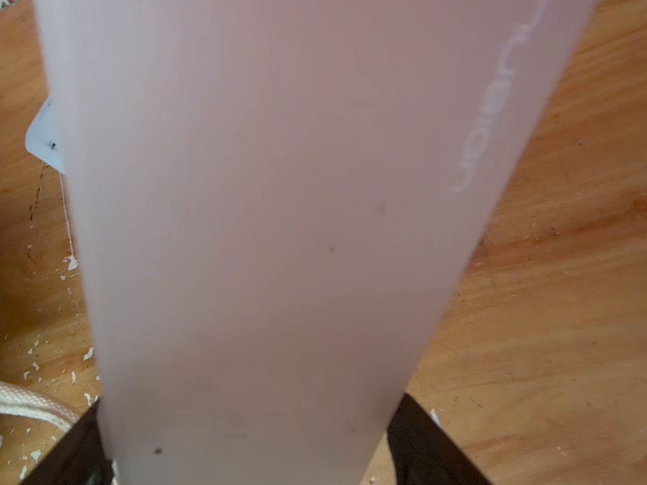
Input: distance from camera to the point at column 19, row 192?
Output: Roughly 32.7 cm.
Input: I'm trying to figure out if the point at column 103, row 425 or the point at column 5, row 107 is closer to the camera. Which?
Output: The point at column 103, row 425.
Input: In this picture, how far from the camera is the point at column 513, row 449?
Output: Roughly 23.3 cm.
